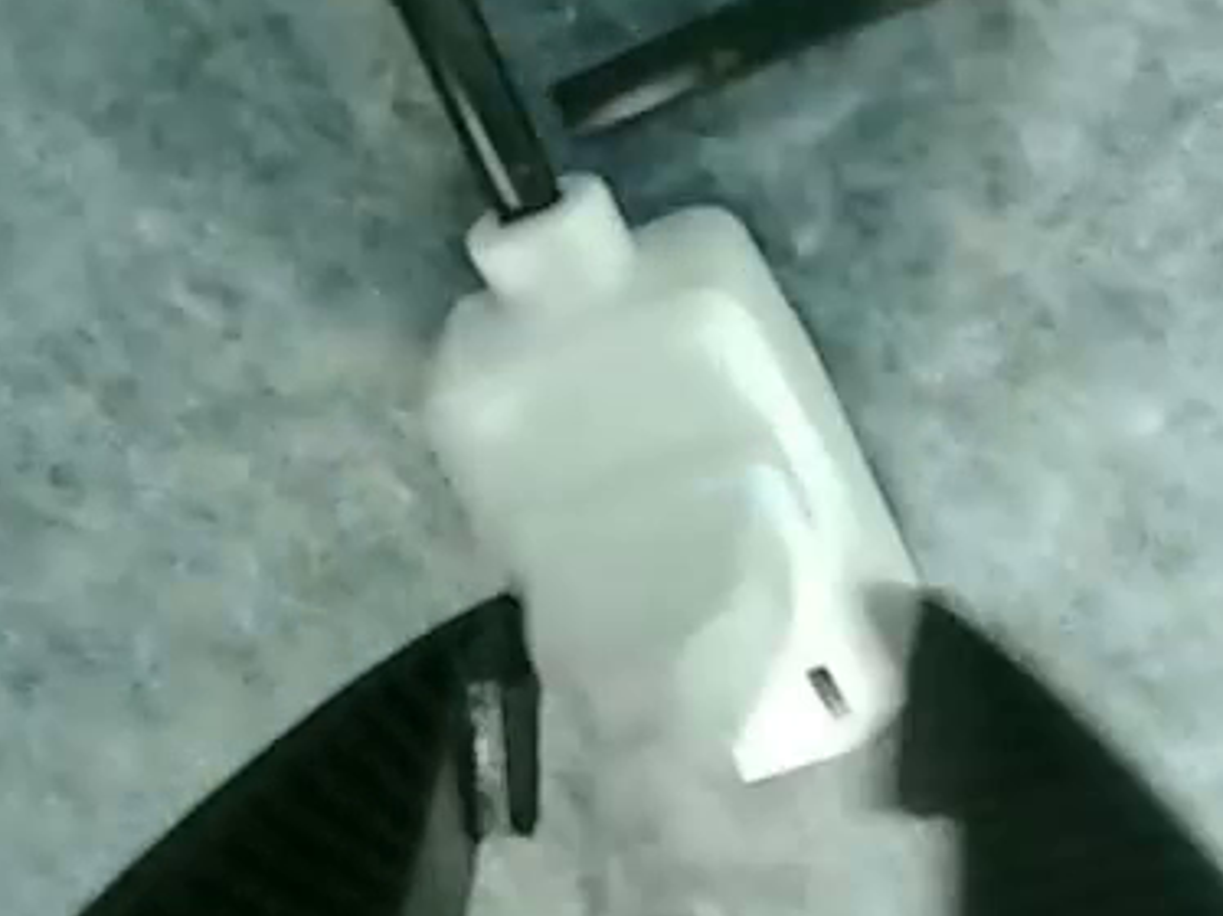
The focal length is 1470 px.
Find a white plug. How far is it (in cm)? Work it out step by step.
Position in the image: (645, 440)
Edge pixels: (534, 218), (808, 765)
Apparent size = sqrt((808 - 534)^2 + (765 - 218)^2) = 612 px
True size ≈ 4.9 cm
Depth = focal length * true size / apparent size = 1470 * 4.9 / 612 = 11.8 cm
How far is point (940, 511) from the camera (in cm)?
13.7
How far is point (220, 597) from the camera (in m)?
0.146
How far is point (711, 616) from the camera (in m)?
0.111
